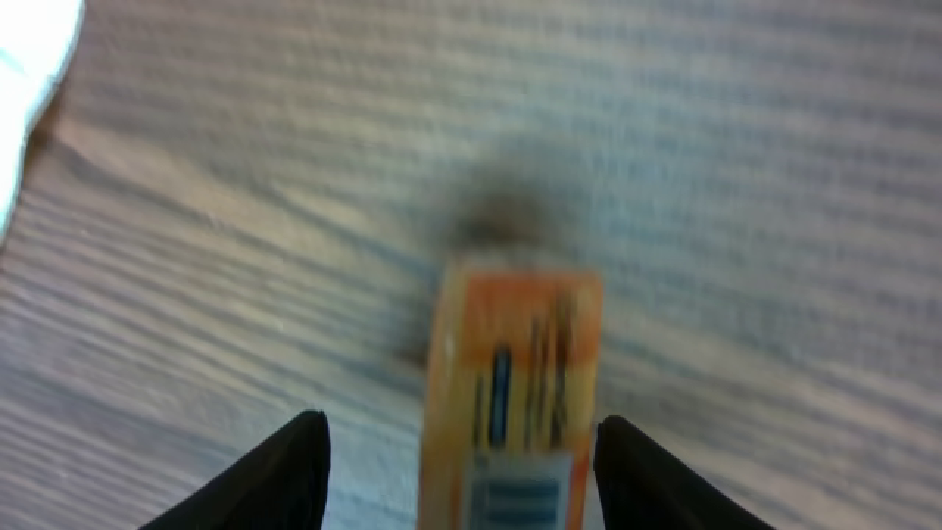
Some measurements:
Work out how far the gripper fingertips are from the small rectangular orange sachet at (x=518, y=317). ~37 millimeters
